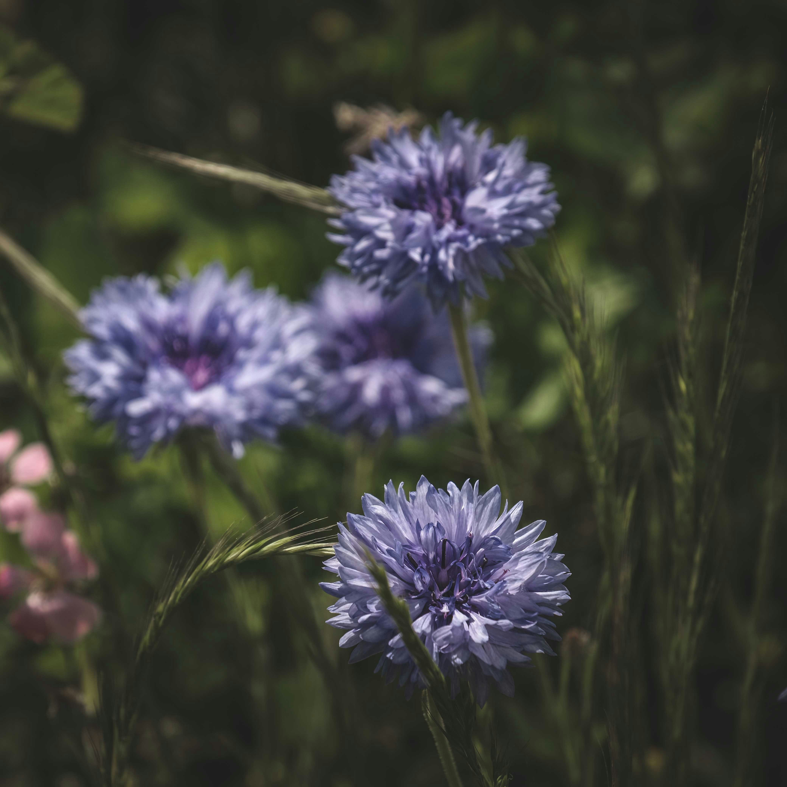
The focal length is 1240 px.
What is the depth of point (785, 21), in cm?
34.0
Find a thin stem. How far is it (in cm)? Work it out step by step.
Location: (473, 393)
Edges: (450, 303), (502, 487)
Size in the image = √((502 - 450)² + (487 - 303)²) = 191 px
Physical size ≈ 3.2 cm
Distance from the camera = focal length × physical size / size in the image = 1240 × 3.2 / 191 = 20.8 cm
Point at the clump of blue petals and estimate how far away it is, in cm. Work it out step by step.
Location: (194, 360)
Edges: (64, 355), (316, 365)
Size in the image = √((316 - 64)² + (365 - 355)²) = 252 px
Physical size ≈ 4.5 cm
Distance from the camera = focal length × physical size / size in the image = 1240 × 4.5 / 252 = 22.1 cm
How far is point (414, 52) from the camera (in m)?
0.327
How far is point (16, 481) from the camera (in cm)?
25.3
